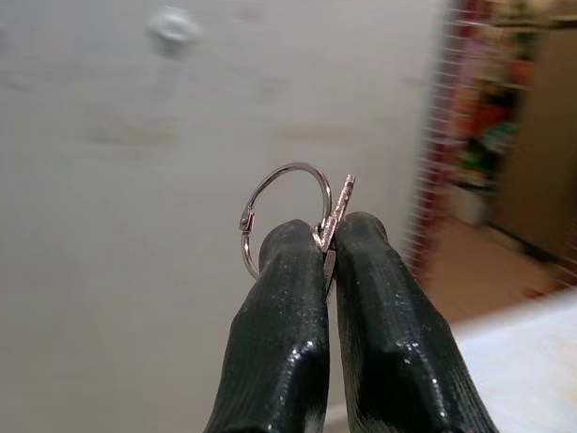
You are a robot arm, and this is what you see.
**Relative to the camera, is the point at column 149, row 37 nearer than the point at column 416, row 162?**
Yes

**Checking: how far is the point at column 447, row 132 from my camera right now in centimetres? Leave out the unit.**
81.0

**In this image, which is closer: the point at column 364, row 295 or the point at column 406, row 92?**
point at column 364, row 295

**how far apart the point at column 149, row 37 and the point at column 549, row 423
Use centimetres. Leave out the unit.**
59.0

